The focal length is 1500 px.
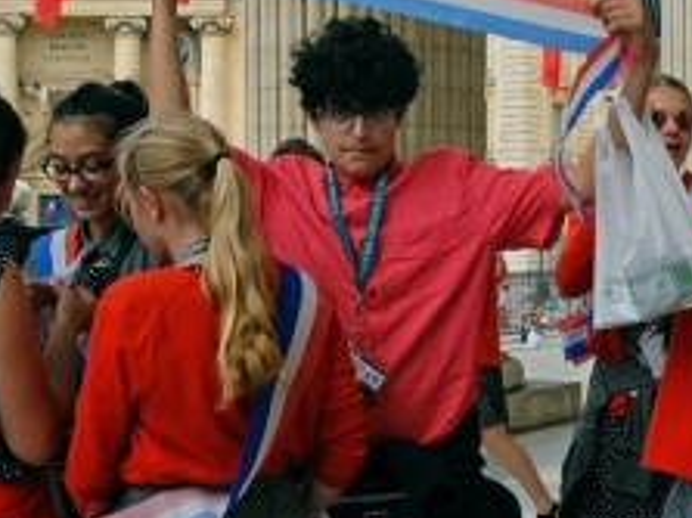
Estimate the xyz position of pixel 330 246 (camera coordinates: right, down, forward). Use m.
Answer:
(-0.03, -0.03, 3.13)

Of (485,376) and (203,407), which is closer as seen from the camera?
(203,407)

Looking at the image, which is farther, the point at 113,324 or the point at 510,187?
the point at 510,187

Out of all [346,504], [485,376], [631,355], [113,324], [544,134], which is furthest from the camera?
[544,134]

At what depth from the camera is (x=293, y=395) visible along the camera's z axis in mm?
2709

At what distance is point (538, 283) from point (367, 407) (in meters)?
24.4

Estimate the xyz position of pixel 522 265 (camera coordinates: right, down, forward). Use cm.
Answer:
(556, 20, 4691)

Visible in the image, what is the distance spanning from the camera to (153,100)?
330cm

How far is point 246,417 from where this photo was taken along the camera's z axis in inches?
105

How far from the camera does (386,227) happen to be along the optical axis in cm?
314

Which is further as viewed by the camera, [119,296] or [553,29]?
[553,29]

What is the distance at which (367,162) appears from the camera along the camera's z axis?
3108 millimetres

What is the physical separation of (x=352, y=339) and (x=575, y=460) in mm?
1213

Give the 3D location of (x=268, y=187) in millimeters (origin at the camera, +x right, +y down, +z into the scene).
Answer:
(-164, -153, 3226)

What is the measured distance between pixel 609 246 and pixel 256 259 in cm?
89

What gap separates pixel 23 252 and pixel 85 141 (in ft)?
1.23

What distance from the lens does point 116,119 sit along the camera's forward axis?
3.76m

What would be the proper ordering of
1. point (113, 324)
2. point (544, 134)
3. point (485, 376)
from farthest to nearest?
point (544, 134) → point (485, 376) → point (113, 324)

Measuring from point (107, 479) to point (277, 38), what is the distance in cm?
589

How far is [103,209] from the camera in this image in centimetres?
375

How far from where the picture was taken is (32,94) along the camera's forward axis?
62.1m

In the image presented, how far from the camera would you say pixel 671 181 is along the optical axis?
308cm

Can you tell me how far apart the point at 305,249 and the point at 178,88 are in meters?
0.47
